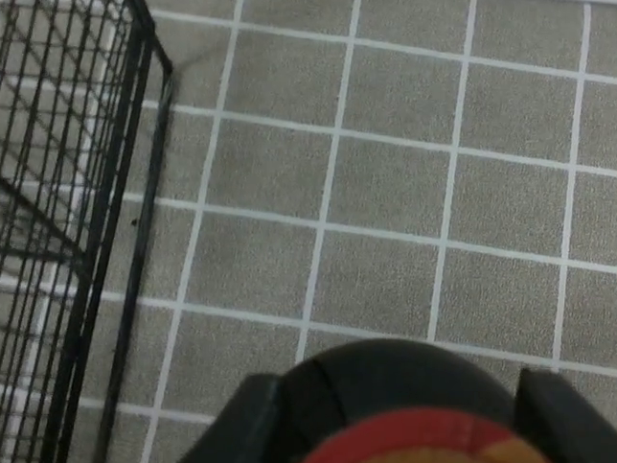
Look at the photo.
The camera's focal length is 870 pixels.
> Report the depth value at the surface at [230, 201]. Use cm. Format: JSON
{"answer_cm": 34.9}
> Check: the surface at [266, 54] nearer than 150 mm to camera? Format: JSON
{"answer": false}
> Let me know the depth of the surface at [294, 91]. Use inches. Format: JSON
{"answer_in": 14.2}
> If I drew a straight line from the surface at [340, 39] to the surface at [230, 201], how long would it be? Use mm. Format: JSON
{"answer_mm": 84}
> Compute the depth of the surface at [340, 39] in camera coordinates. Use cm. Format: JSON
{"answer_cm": 36.5}
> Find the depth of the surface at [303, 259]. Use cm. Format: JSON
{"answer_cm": 34.2}
